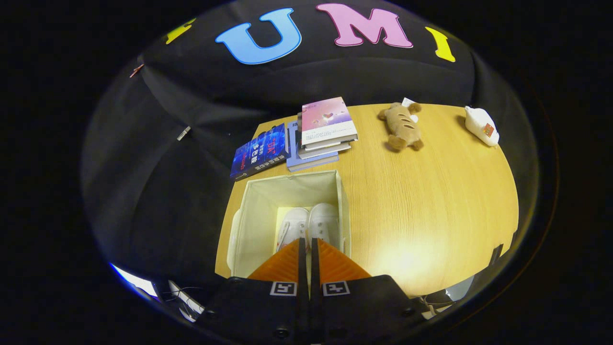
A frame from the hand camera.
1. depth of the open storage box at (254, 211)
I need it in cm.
31.3 centimeters
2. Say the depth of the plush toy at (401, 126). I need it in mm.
400 millimeters
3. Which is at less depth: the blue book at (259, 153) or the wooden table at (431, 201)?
The wooden table
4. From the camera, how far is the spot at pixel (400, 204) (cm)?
35.0 centimeters
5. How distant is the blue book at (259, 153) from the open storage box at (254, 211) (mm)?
284 millimeters
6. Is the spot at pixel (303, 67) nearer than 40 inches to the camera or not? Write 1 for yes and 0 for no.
1
